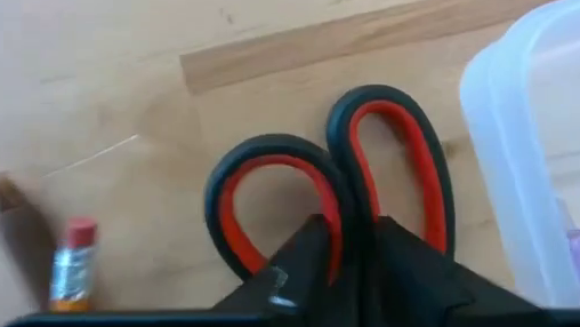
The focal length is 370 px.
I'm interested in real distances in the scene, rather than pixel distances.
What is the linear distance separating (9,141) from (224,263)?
0.244ft

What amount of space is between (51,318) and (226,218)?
69 millimetres

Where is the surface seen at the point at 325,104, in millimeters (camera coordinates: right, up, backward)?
(12, 20, -124)

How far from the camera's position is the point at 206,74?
0.120 metres

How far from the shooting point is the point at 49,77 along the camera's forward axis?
0.116 meters

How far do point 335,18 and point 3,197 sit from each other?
117 mm

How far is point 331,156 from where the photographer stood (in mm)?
109

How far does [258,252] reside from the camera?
0.108 metres

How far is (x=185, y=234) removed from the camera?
12.4cm

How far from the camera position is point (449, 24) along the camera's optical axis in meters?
0.126

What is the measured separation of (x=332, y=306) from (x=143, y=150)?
2.95 inches

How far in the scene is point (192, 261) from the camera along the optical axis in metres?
0.124

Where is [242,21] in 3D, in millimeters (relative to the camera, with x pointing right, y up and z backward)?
(-15, 45, -120)

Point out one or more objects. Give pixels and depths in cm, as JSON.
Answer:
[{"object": "scissors", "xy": [331, 186], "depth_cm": 10.2}]

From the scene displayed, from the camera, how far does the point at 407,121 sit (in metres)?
0.110
